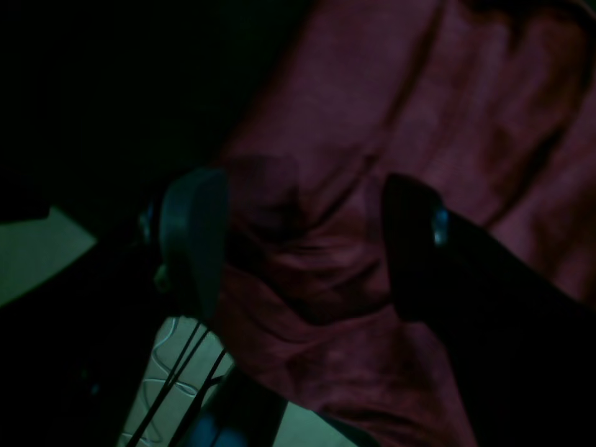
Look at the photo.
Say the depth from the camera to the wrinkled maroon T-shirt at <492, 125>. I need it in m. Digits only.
0.140
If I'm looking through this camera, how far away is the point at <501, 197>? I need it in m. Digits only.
0.138
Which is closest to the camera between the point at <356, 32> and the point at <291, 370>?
point at <356, 32>
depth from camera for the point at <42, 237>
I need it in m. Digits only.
1.092
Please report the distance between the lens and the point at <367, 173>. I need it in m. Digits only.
0.140
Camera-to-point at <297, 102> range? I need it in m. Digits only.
0.136
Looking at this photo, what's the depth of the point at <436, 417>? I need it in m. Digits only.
0.147
